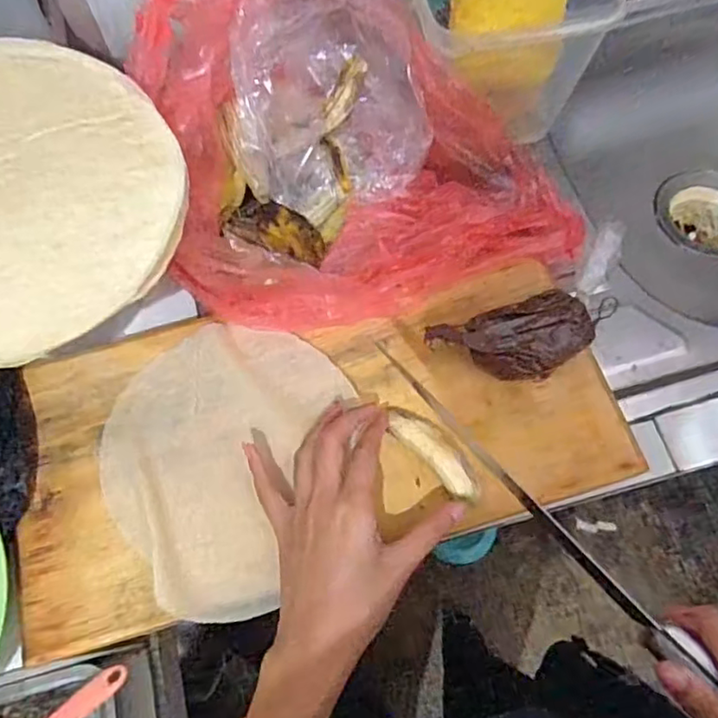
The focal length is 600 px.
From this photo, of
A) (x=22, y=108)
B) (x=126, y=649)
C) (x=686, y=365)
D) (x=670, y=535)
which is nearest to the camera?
(x=22, y=108)

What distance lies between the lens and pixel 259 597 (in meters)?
0.365

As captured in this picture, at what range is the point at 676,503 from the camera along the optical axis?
1236mm

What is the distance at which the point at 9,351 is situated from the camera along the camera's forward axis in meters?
0.311

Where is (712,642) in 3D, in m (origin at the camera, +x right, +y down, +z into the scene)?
(0.165, 0.132, 0.285)

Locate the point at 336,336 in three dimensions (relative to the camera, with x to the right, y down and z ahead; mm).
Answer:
(-16, -16, 424)

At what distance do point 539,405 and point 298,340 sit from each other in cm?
17.1

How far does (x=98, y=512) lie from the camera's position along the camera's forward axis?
383mm

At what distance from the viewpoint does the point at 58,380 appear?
0.418m

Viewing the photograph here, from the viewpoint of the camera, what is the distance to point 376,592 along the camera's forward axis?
12.78 inches

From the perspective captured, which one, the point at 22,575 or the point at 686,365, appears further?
the point at 686,365

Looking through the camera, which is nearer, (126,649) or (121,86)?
(121,86)

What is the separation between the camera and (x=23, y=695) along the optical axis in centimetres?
51.6

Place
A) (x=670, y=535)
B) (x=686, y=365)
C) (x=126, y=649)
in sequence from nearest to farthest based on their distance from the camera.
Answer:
1. (x=686, y=365)
2. (x=126, y=649)
3. (x=670, y=535)

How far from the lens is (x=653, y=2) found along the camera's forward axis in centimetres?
70.2

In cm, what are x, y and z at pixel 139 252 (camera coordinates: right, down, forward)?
(-12.1, -5.9, 32.9)

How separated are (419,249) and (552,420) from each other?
0.149m

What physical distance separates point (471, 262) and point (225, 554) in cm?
25.8

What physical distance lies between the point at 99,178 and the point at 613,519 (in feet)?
4.093

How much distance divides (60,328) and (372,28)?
0.267 meters

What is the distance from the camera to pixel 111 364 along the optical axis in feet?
1.387

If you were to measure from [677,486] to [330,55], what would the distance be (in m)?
1.153

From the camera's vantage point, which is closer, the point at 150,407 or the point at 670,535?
the point at 150,407
